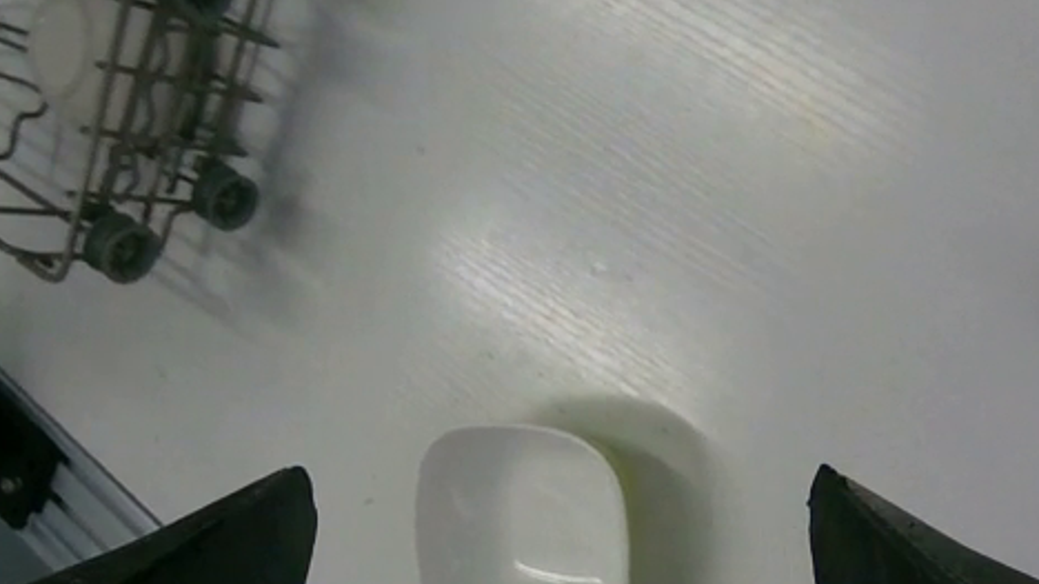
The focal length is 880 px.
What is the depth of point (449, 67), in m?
0.404
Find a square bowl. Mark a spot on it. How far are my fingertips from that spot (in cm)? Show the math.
Where the fingertips would meet: pixel (557, 490), depth ~ 14.9 cm
Square bowl: pixel (522, 529), depth ~ 41.1 cm
Forward = object depth - fingertip depth = 41.1 - 14.9 = 26.2 cm
Right of the fingertips ~ -2.6 cm
Down from the fingertips ~ 5.1 cm
Straight-line distance = sqrt(forward**2 + right**2 + down**2) = sqrt(26.2**2 + (-2.6)**2 + 5.1**2) = 26.8 cm
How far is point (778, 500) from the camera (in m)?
0.359
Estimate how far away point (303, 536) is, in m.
0.145
